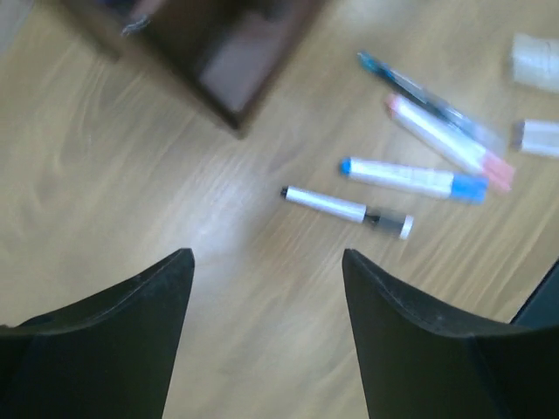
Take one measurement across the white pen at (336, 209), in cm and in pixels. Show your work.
Physical size ≈ 11.0 cm
Edges: (283, 196), (410, 228)
Size in the image = √((410 - 283)² + (228 - 196)²) = 131 px
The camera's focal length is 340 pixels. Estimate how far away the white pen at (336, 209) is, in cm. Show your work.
Distance from the camera = focal length × physical size / size in the image = 340 × 11.0 / 131 = 28.5 cm
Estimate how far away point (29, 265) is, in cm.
29.2
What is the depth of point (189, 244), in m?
0.290
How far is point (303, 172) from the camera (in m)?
0.287
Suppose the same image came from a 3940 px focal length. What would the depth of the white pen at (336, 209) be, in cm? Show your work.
Distance from the camera = focal length × physical size / size in the image = 3940 × 11.0 / 131 = 330.8 cm
